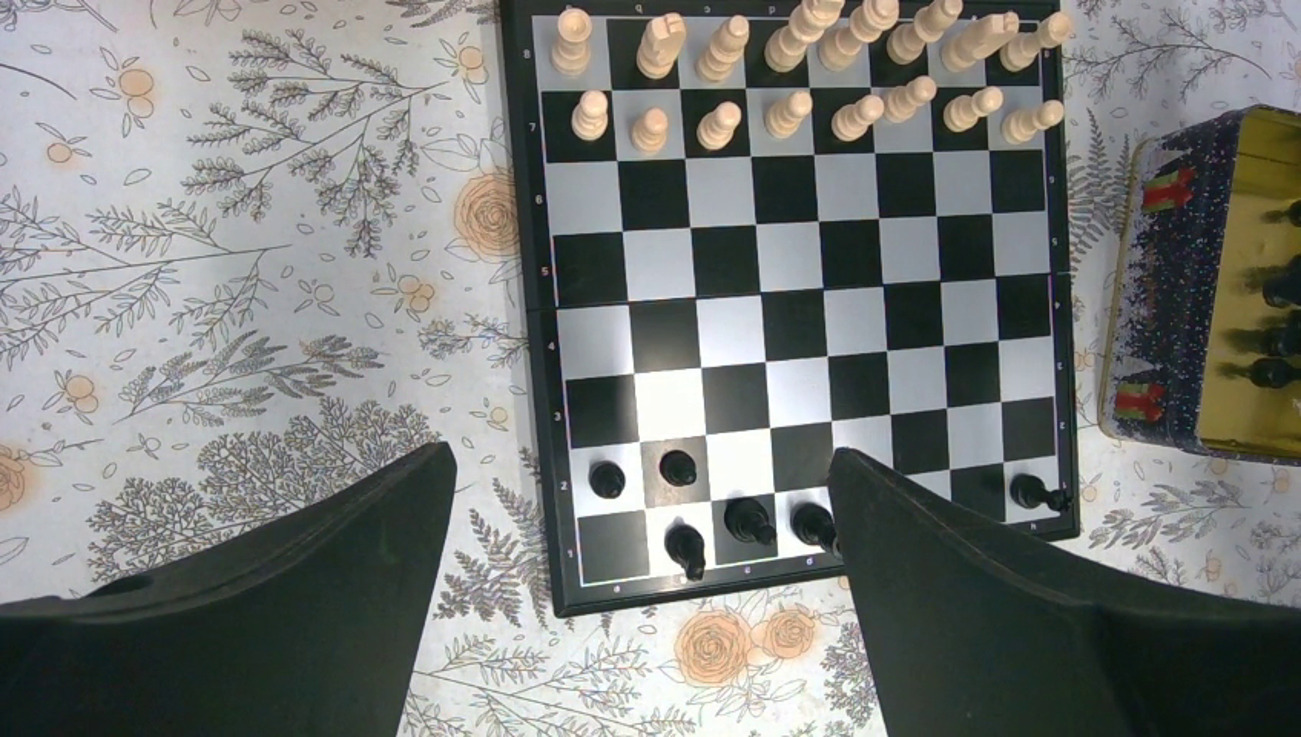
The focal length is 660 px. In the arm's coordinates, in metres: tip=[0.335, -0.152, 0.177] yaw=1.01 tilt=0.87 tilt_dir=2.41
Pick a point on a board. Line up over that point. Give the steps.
Board: pixel (797, 292)
Spot straight below the gripper: (583, 409)
Error right in the image: about 0.100 m
Error up in the image: about 0.055 m
Image right, in the arm's axes = (cos(yaw), sin(yaw)) = (cos(1.01), sin(1.01)) = (0.532, 0.847)
Image up, in the arm's axes = (-sin(yaw), cos(yaw)) = (-0.847, 0.532)
Move = error right * image right + error up * image up = 0.100 * (0.532, 0.847) + 0.055 * (-0.847, 0.532) = (0.007, 0.114) m
Goal = tip + move = (0.335, -0.152) + (0.007, 0.114) = (0.342, -0.038) m
Length of the move = sqrt(0.007^2 + 0.114^2) = 0.114 m
Lined up before the move (within 0.02 m)? 0.114 >= 0.02, so no
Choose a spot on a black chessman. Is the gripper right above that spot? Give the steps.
Black chessman: pixel (1031, 495)
Spot straight below the gripper: (583, 409)
Error right in the image: about 0.229 m
Error up in the image: about -0.046 m
Image right, in the arm's axes = (cos(yaw), sin(yaw)) = (cos(1.01), sin(1.01)) = (0.532, 0.847)
Image up, in the arm's axes = (-sin(yaw), cos(yaw)) = (-0.847, 0.532)
Move = error right * image right + error up * image up = 0.229 * (0.532, 0.847) + (-0.046) * (-0.847, 0.532) = (0.161, 0.169) m
Goal = tip + move = (0.335, -0.152) + (0.161, 0.169) = (0.496, 0.017) m
Length of the move = sqrt(0.161^2 + 0.169^2) = 0.233 m
Lined up (within 0.02 m)? 0.233 >= 0.02, so no
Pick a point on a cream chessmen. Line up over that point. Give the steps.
Cream chessmen: pixel (571, 54)
Spot straight below the gripper: (583, 409)
Error right in the image: about -0.007 m
Error up in the image: about 0.152 m
Image right, in the arm's axes = (cos(yaw), sin(yaw)) = (cos(1.01), sin(1.01)) = (0.532, 0.847)
Image up, in the arm's axes = (-sin(yaw), cos(yaw)) = (-0.847, 0.532)
Move = error right * image right + error up * image up = -0.007 * (0.532, 0.847) + 0.152 * (-0.847, 0.532) = (-0.132, 0.075) m
Goal = tip + move = (0.335, -0.152) + (-0.132, 0.075) = (0.203, -0.077) m
Length of the move = sqrt((-0.132)^2 + 0.075^2) = 0.152 m
Lined up before the move (within 0.02 m)? 0.152 >= 0.02, so no
